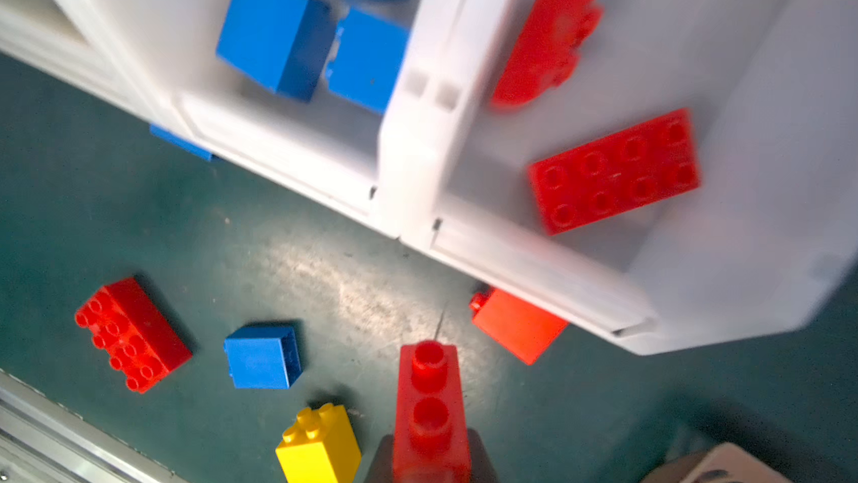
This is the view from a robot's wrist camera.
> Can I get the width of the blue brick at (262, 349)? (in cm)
about 4.3 centimeters
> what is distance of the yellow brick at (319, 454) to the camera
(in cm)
about 19.6 centimeters
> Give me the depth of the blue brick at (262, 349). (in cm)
about 20.6 centimeters
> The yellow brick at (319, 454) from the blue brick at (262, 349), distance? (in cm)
about 6.6 centimeters
